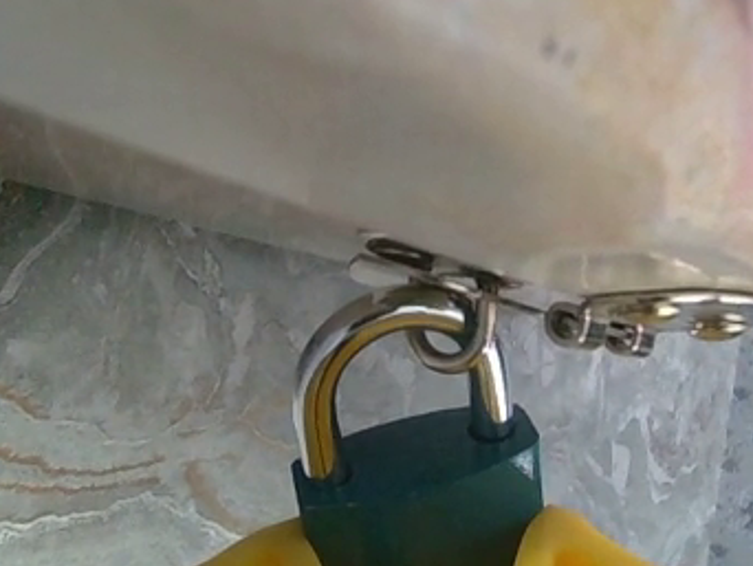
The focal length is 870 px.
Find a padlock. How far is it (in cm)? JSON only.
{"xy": [421, 505], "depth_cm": 8.4}
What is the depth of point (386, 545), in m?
0.08
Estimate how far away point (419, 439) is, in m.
0.09
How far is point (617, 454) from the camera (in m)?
0.37
